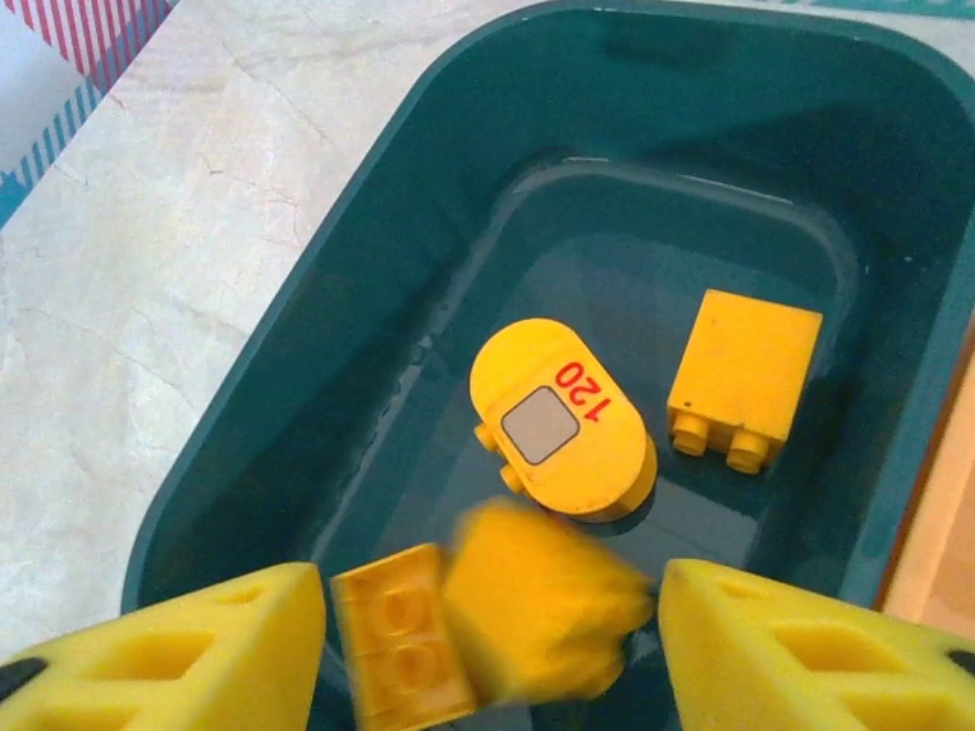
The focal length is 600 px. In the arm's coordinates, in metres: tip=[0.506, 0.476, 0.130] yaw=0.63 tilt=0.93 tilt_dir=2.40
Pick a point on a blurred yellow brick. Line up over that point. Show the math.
Blurred yellow brick: pixel (541, 602)
Going straight down, the gripper lands at: (557, 614)
Error right in the image ≈ -0.004 m
Error up in the image ≈ 0.003 m
Image right, in the arm's axes = (cos(yaw), sin(yaw)) = (cos(0.63), sin(0.63)) = (0.808, 0.589)
Image up, in the arm's axes = (-sin(yaw), cos(yaw)) = (-0.589, 0.808)
Move = error right × image right + error up × image up = -0.004 × (0.808, 0.589) + 0.003 × (-0.589, 0.808) = (-0.005, 0.000) m
Target = tip + move = (0.506, 0.476) + (-0.005, 0.000) = (0.501, 0.476) m
Distance to move = √((-0.005)² + 0.000²) = 0.005 m
Already lined up (within 0.02 m)? 0.005 < 0.02, so yes
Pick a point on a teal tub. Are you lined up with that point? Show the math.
Teal tub: pixel (261, 396)
Going straight down, the gripper lands at: (557, 614)
Error right in the image ≈ -0.083 m
Error up in the image ≈ 0.062 m
Image right, in the arm's axes = (cos(yaw), sin(yaw)) = (cos(0.63), sin(0.63)) = (0.808, 0.589)
Image up, in the arm's axes = (-sin(yaw), cos(yaw)) = (-0.589, 0.808)
Move = error right × image right + error up × image up = -0.083 × (0.808, 0.589) + 0.062 × (-0.589, 0.808) = (-0.104, 0.001) m
Target = tip + move = (0.506, 0.476) + (-0.104, 0.001) = (0.402, 0.477) m
Distance to move = √((-0.104)² + 0.001²) = 0.104 m
Lined up (within 0.02 m)? 0.104 ≥ 0.02, so no
